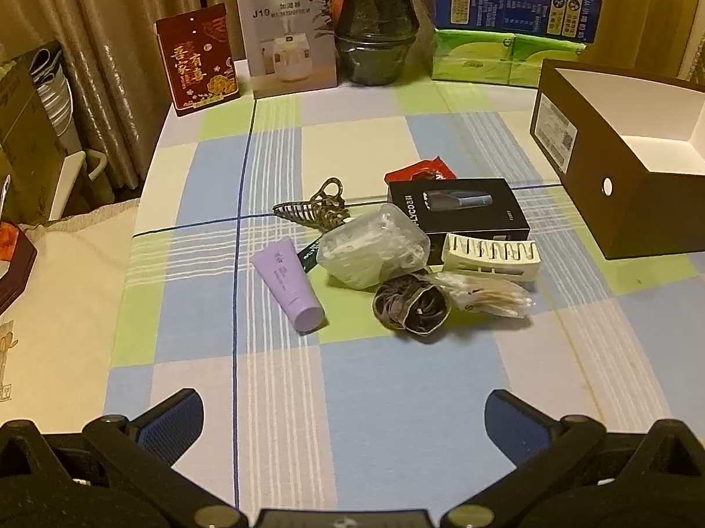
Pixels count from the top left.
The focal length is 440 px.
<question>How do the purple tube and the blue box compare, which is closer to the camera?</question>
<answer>The purple tube.</answer>
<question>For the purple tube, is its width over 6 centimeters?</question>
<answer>No.</answer>
